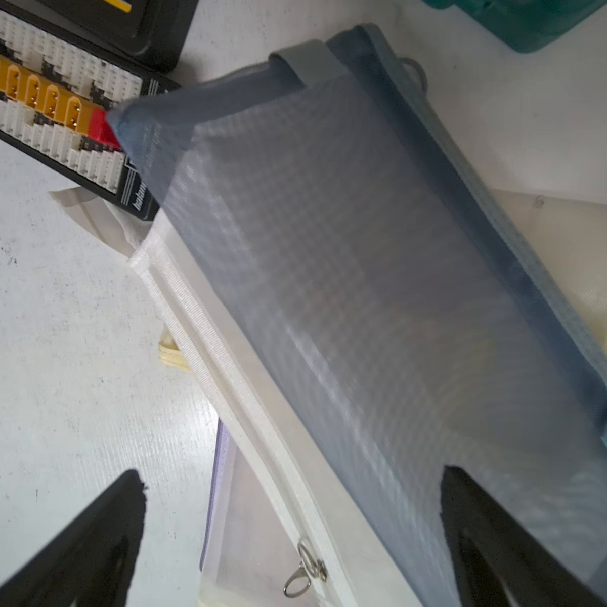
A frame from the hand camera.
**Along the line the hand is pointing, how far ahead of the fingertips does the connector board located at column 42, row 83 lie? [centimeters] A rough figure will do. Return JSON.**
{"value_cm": 14}

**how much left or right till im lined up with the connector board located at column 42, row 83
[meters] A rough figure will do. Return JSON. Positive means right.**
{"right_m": -0.13}

